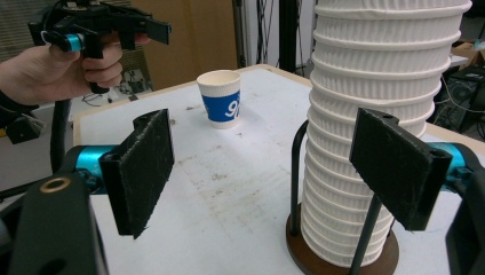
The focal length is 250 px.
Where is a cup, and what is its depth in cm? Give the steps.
Pixel: (220, 100)
Edges: (203, 99), (239, 99)
Apparent span = 239 − 203 = 36 px
Physical span ≈ 6.6 cm
Depth = focal length × physical span ÷ apparent span = 250 × 6.6 ÷ 36 = 45.8 cm
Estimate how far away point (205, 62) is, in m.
2.019
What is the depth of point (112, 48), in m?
0.321
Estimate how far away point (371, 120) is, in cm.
9.2
